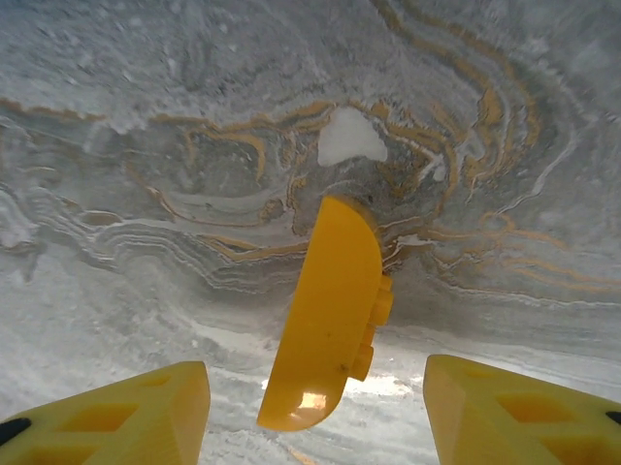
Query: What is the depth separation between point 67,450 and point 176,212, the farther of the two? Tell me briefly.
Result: Just about 73 mm.
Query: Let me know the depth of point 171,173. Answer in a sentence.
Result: It's roughly 130 mm from the lens.
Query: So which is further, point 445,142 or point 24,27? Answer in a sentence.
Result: Point 24,27 sits farther back.
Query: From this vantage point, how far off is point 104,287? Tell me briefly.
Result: About 141 mm from the camera.
